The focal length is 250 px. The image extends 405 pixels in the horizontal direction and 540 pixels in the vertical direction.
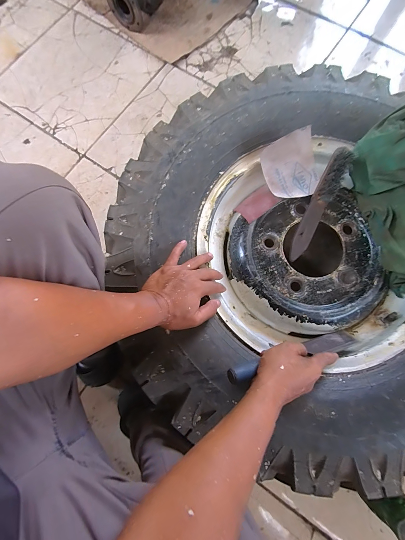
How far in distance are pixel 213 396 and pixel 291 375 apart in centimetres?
12.8

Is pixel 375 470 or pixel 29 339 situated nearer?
pixel 29 339

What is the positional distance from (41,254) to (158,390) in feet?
0.907

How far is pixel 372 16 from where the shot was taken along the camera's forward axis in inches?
42.65

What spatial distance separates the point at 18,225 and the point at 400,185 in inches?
22.63

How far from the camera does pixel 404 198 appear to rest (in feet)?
1.498

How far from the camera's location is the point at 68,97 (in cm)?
76.0

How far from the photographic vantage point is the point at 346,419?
37.7 centimetres

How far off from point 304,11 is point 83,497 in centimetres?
129.2

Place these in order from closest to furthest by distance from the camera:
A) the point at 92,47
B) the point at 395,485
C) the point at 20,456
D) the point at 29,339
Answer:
the point at 29,339 → the point at 20,456 → the point at 395,485 → the point at 92,47

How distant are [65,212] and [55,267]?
5.5cm

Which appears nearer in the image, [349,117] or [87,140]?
[349,117]

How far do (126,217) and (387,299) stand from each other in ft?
1.713

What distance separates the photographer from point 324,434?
0.370 m

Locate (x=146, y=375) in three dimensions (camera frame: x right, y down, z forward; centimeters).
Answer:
(-9.0, 17.1, 40.8)

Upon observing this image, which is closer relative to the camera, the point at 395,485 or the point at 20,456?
the point at 20,456

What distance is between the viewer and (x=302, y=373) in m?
0.335

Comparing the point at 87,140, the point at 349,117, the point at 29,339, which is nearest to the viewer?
the point at 29,339

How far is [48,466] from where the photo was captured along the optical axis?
0.818ft

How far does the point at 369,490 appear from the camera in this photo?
0.364 metres

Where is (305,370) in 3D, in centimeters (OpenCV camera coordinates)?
(13.8, 13.4, 33.7)

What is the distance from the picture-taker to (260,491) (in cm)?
54.6

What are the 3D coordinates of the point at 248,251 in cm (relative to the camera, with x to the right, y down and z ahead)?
(8.5, -3.5, 47.4)
